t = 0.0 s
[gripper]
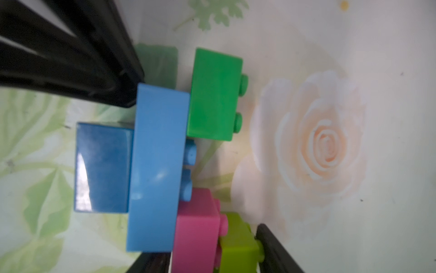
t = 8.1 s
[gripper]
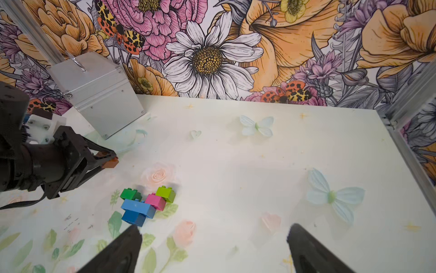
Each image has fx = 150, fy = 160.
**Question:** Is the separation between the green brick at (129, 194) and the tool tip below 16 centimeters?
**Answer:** No

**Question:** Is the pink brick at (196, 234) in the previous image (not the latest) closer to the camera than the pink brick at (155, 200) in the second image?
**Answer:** Yes

